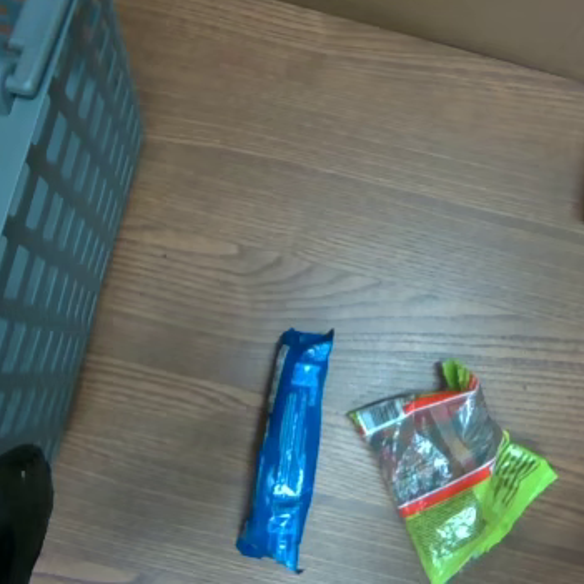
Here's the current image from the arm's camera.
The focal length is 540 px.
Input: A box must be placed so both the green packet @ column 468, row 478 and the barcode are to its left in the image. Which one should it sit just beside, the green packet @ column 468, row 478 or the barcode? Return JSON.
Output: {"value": "the green packet"}
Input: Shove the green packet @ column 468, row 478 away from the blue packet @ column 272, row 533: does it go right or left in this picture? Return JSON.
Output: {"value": "right"}
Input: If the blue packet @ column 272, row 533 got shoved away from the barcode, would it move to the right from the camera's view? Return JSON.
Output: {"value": "no"}
